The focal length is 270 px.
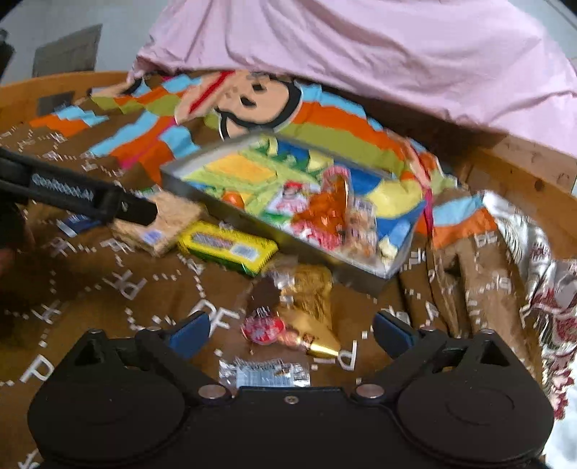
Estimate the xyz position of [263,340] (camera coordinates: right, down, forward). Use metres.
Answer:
(-0.019, 0.060, 0.172)

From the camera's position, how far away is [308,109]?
22.14 inches

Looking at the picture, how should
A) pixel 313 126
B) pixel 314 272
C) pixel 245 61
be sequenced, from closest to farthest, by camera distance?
pixel 314 272
pixel 313 126
pixel 245 61

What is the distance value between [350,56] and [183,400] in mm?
769

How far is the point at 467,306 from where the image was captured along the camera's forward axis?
0.649 feet

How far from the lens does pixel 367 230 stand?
0.30 m

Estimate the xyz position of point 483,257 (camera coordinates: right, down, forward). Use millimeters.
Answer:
(242, 10, 279)

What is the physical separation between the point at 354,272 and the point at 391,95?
0.54 m

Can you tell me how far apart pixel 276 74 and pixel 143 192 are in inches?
20.18

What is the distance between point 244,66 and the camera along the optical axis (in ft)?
2.10

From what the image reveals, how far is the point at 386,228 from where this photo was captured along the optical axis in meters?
0.35

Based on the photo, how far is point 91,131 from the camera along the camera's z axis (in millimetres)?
388

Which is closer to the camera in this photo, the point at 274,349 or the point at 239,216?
the point at 274,349

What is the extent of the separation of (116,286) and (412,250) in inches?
12.68

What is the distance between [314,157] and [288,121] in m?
0.13

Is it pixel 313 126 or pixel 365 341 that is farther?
pixel 313 126

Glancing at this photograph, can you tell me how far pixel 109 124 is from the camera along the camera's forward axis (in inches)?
16.78

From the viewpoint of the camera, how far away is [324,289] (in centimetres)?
24.0

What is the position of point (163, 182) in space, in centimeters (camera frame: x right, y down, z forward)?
(-19.6, -10.1, 36.8)

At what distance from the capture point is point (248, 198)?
379 mm

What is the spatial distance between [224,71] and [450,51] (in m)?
0.61

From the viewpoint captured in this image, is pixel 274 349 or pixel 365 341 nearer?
pixel 274 349

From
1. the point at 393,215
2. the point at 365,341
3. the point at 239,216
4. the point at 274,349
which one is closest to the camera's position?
the point at 274,349
